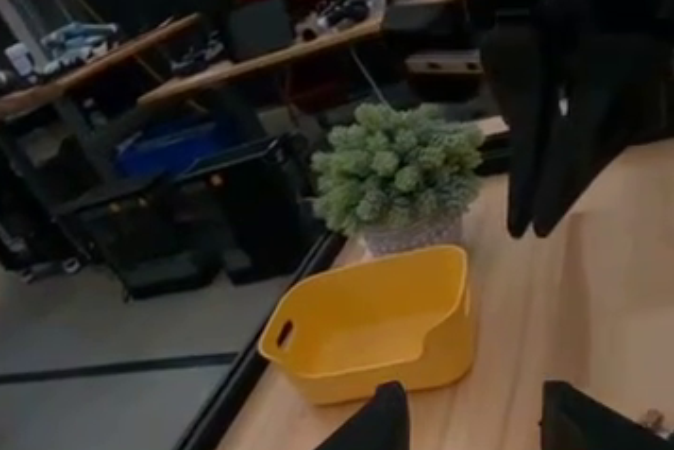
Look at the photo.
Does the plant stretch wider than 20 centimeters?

nope

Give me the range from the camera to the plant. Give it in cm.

49.5 centimeters

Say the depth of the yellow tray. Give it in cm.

51.2 centimeters

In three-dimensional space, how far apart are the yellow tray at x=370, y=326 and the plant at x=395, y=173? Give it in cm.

12.7 centimeters

